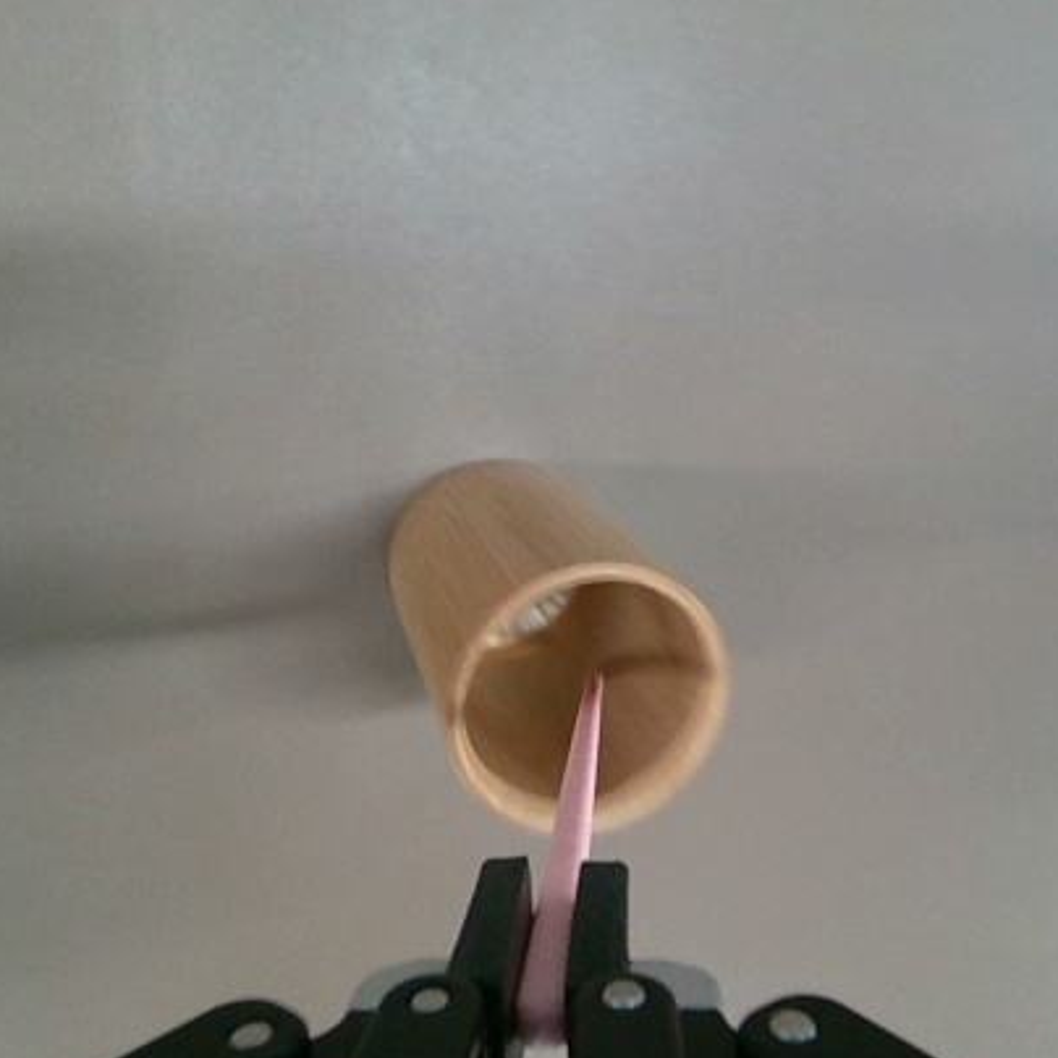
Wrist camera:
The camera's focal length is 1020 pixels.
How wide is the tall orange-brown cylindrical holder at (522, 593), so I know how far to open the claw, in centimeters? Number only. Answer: 7.3
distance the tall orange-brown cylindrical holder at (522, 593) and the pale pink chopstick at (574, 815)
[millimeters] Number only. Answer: 79
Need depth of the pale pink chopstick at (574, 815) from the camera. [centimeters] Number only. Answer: 19.3
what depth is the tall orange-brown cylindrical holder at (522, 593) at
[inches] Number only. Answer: 10.2
